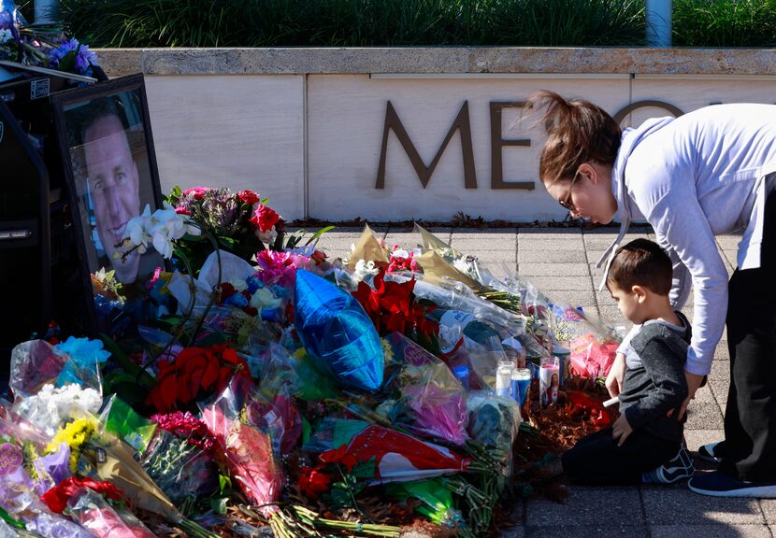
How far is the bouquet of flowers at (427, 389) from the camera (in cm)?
329.9
